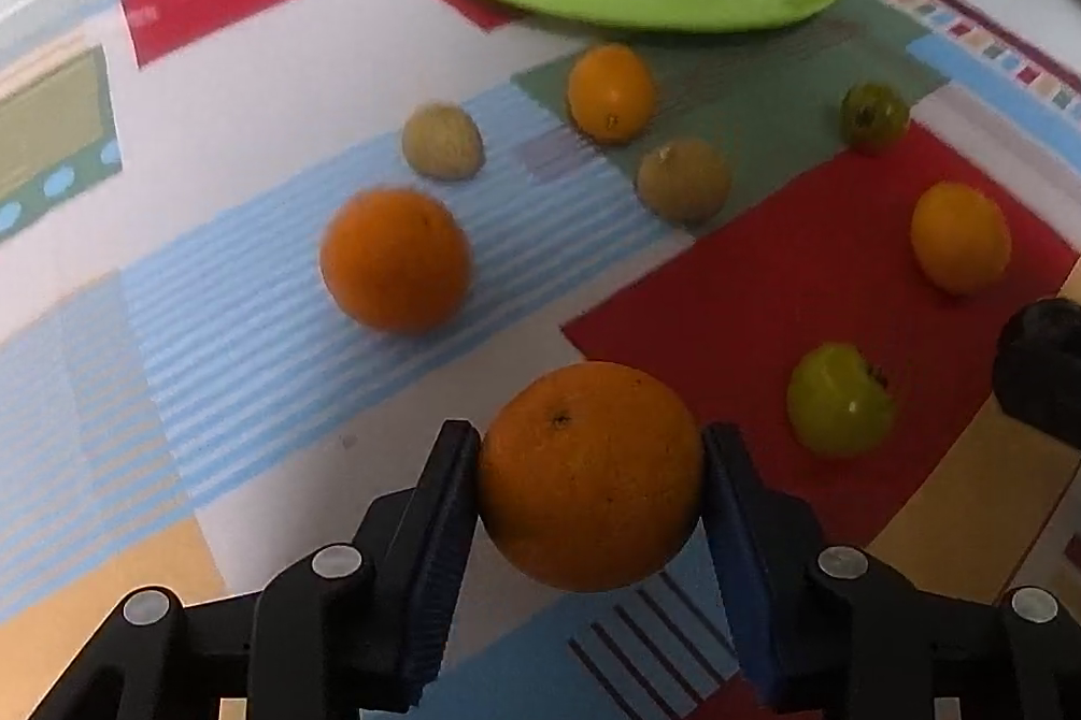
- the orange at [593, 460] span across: 3.6 cm
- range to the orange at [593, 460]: 9.8 cm
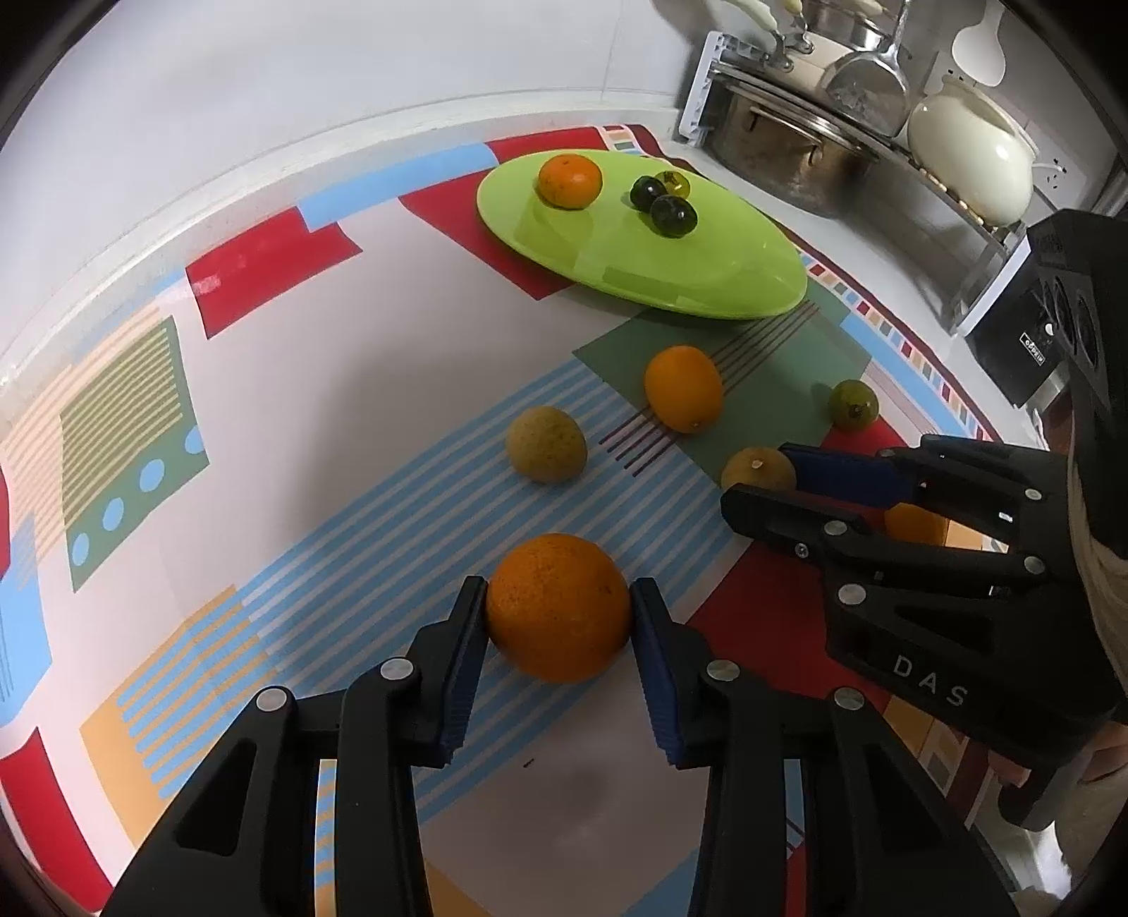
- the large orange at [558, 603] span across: 3.5 cm
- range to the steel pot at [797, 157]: 30.6 cm
